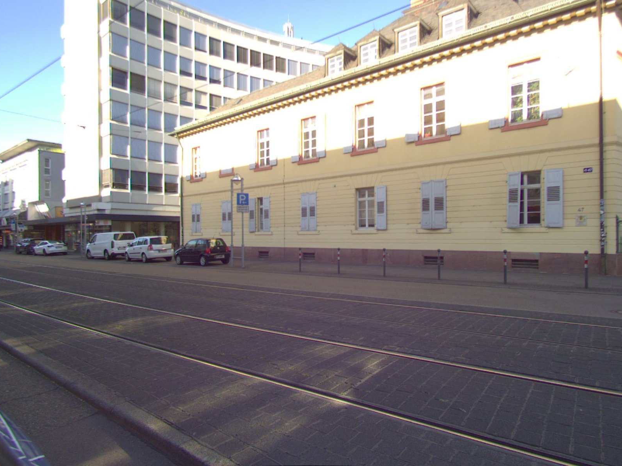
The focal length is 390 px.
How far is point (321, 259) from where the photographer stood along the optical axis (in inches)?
799

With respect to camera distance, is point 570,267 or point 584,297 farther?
point 570,267

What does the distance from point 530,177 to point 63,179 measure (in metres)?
47.6

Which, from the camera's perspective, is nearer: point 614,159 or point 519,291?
point 519,291

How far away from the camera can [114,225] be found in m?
44.2

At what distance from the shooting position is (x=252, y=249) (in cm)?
2387

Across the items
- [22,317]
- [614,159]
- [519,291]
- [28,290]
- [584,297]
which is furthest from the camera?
[614,159]

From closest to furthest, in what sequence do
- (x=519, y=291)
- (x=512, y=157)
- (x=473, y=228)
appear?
(x=519, y=291)
(x=512, y=157)
(x=473, y=228)

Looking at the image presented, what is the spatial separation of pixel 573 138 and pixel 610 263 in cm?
427

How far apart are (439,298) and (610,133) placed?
902cm

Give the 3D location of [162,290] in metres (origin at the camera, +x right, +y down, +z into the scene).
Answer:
(-4.05, 1.52, 10.58)

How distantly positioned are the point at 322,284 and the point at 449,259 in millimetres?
6406

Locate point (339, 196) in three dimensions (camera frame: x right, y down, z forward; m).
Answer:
(1.47, -1.79, 19.66)

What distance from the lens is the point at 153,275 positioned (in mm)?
16446

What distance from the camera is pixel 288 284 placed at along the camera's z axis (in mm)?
12645

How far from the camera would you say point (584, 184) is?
1316 centimetres

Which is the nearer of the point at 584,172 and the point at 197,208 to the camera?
the point at 584,172

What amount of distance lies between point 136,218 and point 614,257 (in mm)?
36762

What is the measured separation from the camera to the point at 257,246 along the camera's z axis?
2359 centimetres

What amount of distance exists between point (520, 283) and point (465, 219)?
4.54m

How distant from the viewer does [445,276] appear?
13.7 meters

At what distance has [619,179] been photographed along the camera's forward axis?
499 inches

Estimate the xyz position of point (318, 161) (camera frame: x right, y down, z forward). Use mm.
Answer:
(409, -3690, 20499)
